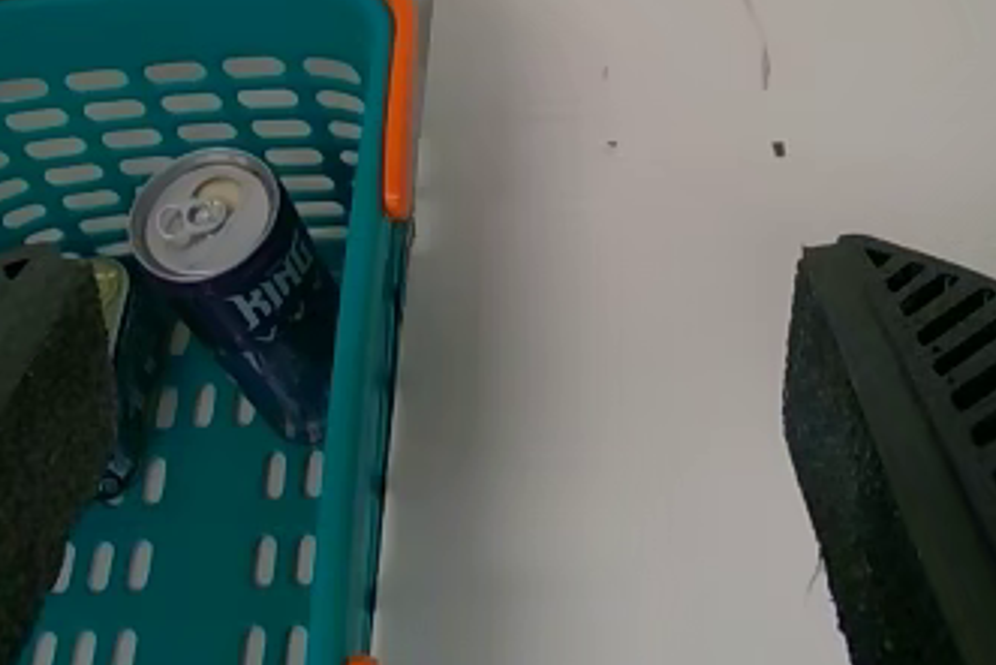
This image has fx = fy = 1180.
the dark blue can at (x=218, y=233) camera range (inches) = 16.0
